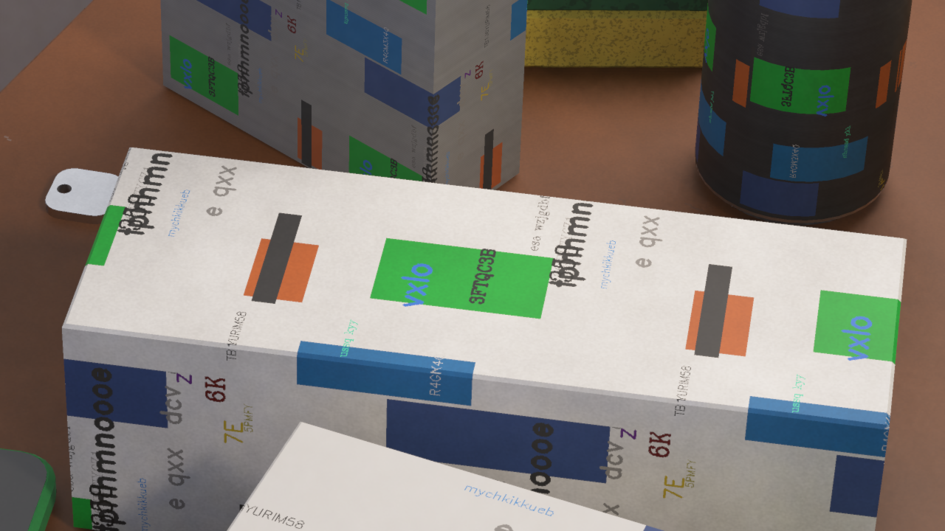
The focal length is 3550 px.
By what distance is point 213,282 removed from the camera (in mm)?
827

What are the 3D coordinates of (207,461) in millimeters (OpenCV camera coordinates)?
(-62, 46, 834)

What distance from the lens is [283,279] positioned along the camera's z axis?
828 millimetres

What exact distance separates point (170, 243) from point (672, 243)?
119mm

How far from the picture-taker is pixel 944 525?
0.865 meters

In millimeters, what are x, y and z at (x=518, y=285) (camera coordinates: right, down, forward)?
(11, 5, 829)

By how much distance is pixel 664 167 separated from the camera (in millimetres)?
971

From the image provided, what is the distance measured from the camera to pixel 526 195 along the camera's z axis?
2.806ft

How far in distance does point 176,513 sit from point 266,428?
0.125 ft

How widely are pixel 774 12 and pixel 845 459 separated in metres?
0.150

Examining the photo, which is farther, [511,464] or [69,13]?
[69,13]

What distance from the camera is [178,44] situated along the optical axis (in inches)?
38.48

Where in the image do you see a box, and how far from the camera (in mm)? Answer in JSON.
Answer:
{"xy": [474, 347], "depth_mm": 812}

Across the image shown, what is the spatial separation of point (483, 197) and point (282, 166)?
50 mm

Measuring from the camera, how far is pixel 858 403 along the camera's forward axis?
2.627ft

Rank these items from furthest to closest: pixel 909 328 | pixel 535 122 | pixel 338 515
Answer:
1. pixel 535 122
2. pixel 909 328
3. pixel 338 515

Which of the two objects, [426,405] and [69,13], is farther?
[69,13]

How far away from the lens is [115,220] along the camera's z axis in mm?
843
